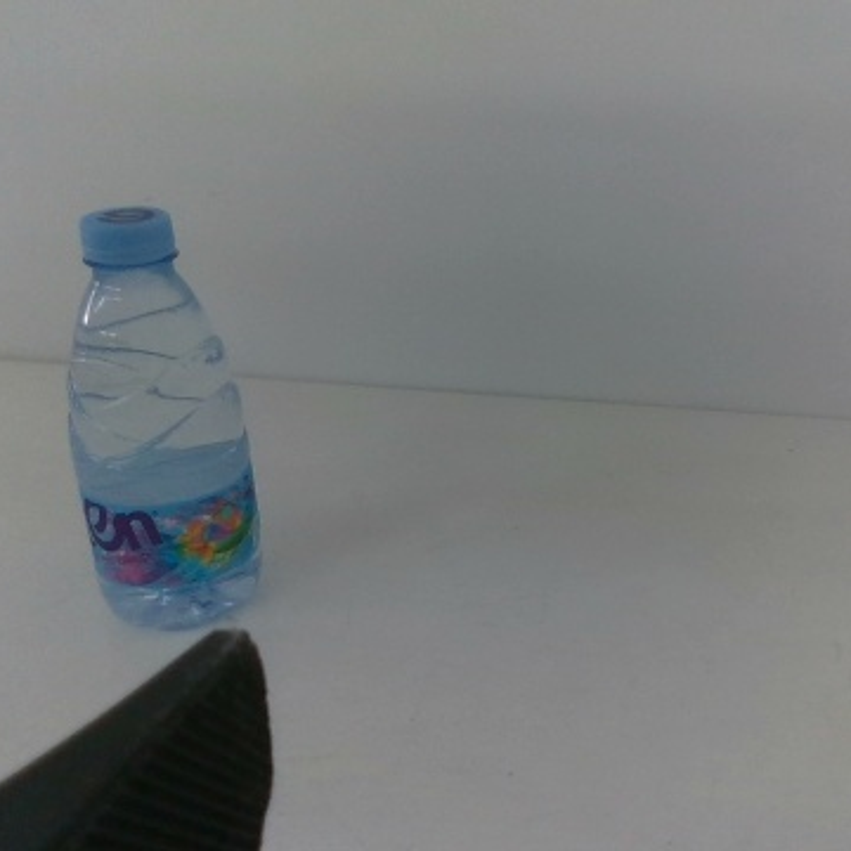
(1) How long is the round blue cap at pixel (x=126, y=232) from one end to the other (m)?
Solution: It's 0.031 m long.
